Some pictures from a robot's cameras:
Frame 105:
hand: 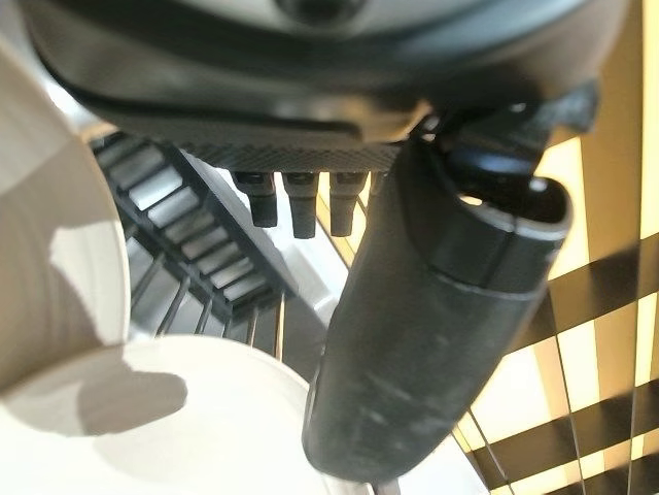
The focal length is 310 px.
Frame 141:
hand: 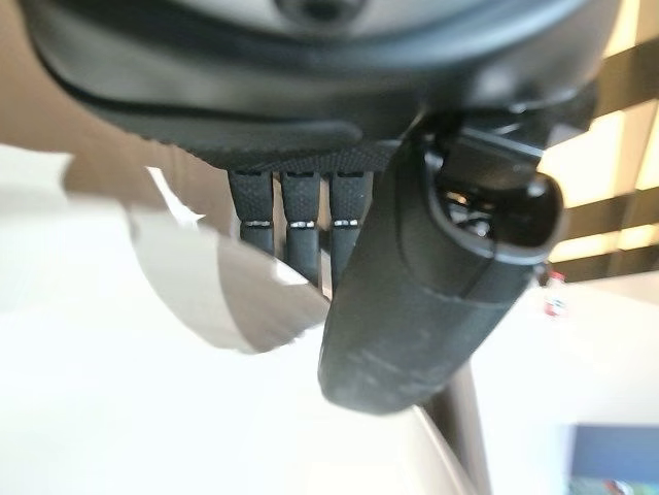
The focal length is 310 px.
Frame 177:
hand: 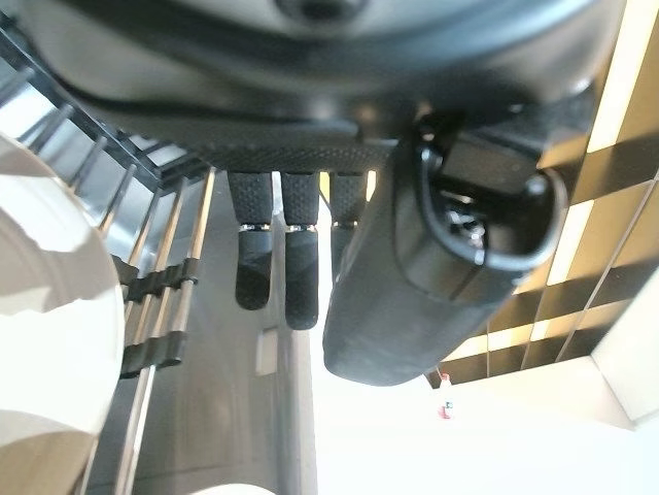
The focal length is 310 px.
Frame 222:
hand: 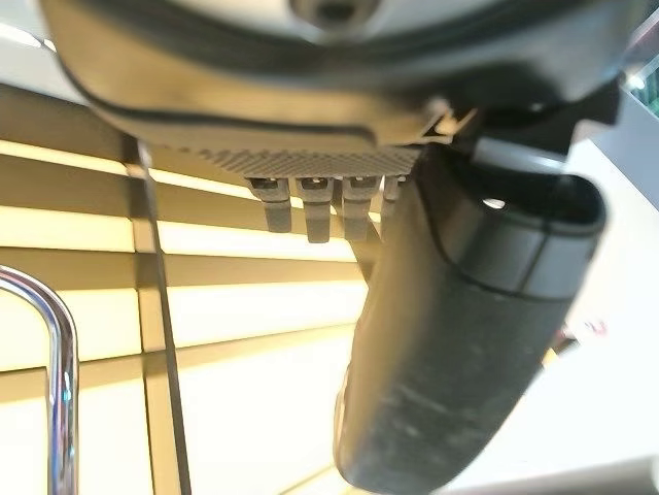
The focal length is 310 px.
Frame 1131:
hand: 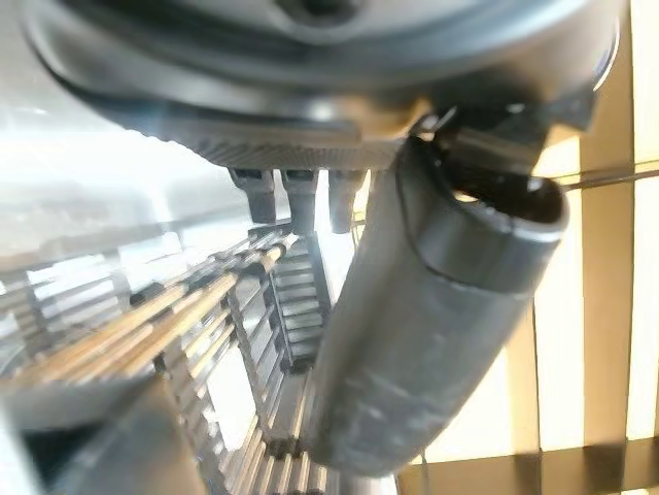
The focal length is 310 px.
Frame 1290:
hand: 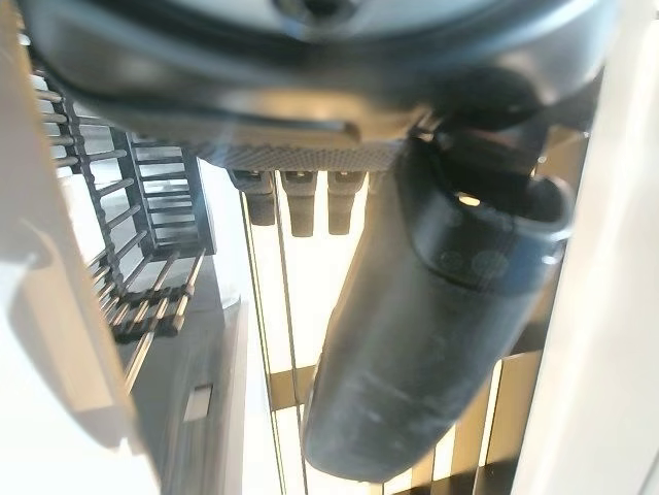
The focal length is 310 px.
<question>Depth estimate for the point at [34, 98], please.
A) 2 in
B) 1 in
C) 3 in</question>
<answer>C</answer>
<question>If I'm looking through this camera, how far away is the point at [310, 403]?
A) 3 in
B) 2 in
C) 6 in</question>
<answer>A</answer>
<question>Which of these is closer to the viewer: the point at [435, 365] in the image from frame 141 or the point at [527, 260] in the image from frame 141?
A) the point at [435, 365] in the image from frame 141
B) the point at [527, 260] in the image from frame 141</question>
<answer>B</answer>
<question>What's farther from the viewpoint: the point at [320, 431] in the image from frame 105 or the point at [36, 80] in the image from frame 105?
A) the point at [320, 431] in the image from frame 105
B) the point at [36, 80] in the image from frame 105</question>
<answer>B</answer>
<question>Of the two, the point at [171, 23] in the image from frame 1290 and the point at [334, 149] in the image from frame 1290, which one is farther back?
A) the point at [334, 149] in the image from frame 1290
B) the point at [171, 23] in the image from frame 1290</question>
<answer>A</answer>
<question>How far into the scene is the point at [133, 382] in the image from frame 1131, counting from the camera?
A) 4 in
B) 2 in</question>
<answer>A</answer>
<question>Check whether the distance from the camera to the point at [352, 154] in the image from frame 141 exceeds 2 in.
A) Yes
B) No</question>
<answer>A</answer>
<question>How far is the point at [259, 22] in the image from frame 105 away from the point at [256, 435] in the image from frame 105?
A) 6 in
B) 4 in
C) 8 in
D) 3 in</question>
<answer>C</answer>
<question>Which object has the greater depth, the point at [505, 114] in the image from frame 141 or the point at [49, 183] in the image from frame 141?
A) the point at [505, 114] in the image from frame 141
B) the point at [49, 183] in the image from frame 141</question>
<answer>B</answer>
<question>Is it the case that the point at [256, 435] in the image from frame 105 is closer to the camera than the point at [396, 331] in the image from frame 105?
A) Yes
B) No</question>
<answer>B</answer>
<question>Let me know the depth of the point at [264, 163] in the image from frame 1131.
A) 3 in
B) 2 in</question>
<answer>A</answer>
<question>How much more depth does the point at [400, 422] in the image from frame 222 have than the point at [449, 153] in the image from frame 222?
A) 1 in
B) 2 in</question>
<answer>A</answer>
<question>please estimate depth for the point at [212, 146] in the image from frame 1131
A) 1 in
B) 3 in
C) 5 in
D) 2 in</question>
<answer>B</answer>
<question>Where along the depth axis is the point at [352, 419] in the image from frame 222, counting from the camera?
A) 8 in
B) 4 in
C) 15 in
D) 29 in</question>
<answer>B</answer>
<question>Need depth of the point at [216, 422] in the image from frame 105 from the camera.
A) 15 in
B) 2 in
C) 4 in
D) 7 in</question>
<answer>D</answer>
